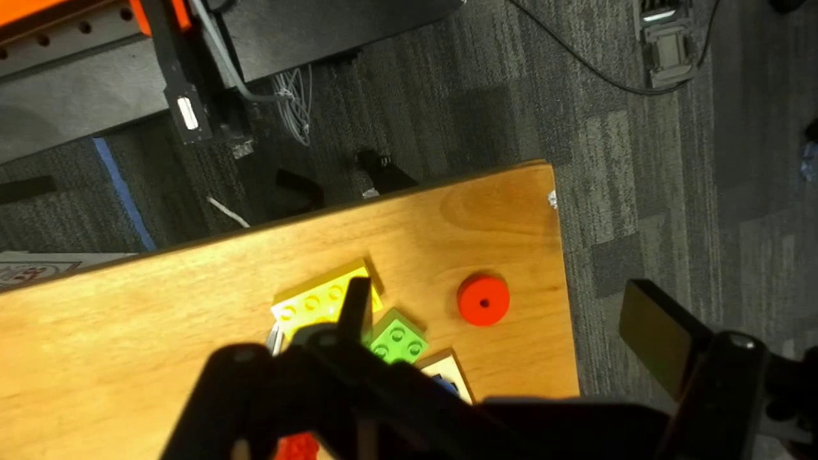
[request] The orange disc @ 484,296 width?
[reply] 3.7 cm
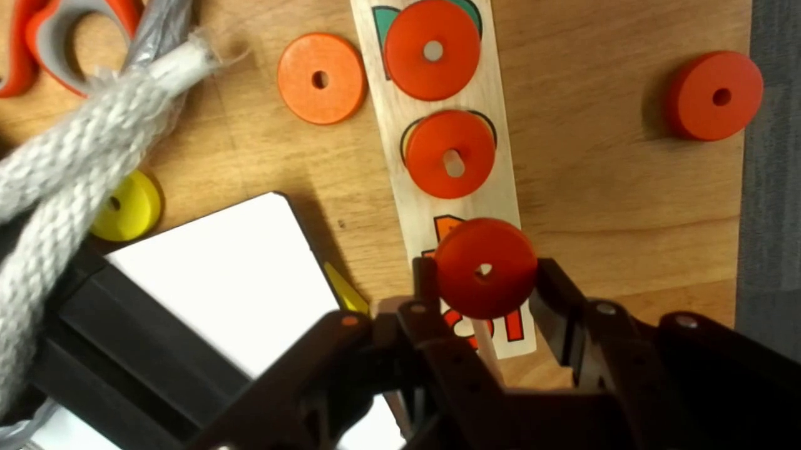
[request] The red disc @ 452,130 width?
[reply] 3.8 cm
